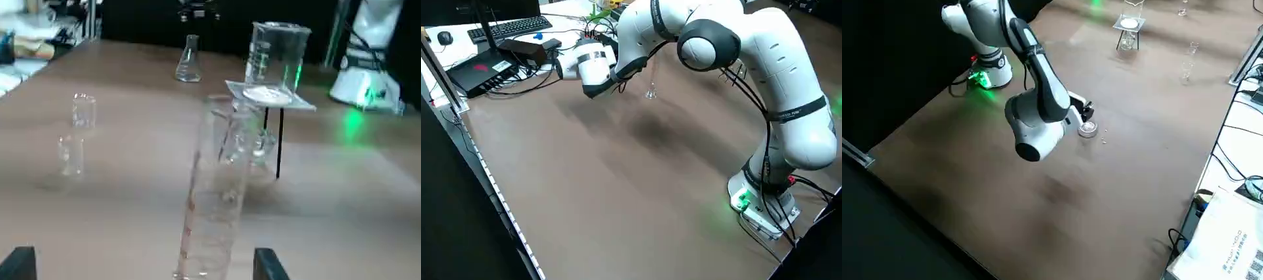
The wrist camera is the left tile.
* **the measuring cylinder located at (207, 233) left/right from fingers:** 30 millimeters to the right
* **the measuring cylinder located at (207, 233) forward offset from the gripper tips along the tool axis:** 53 millimeters
